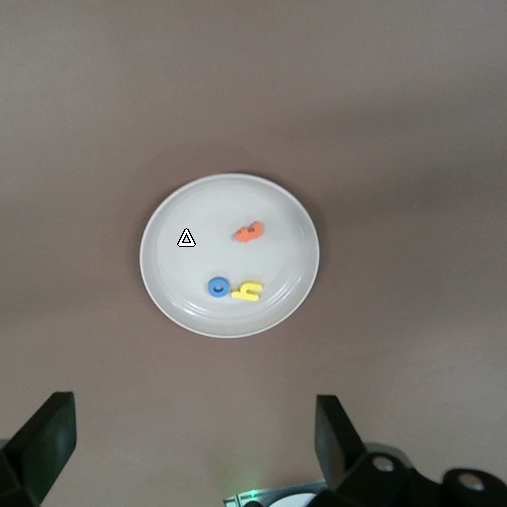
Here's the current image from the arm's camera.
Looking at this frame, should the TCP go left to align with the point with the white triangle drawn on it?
yes
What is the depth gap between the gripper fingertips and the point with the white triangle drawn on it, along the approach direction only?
Around 12.0 in forward.
